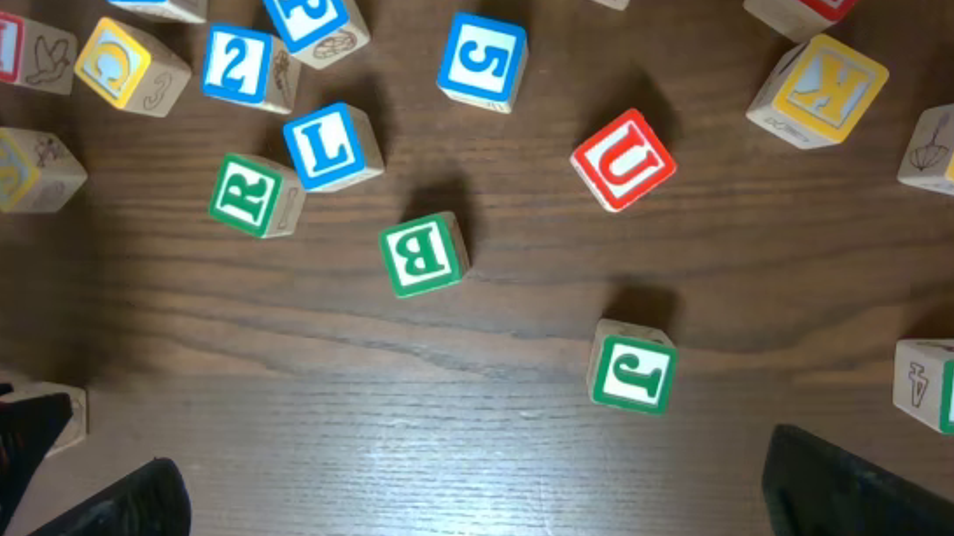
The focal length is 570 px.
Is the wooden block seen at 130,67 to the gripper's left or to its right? Looks like left.
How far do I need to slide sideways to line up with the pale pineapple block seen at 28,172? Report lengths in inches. Close to 7.9 in left.
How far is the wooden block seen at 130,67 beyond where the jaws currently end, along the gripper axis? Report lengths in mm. 192 mm ahead.
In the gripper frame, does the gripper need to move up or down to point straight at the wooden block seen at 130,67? Move the gripper up.
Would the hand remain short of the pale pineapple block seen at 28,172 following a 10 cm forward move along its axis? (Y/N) Y
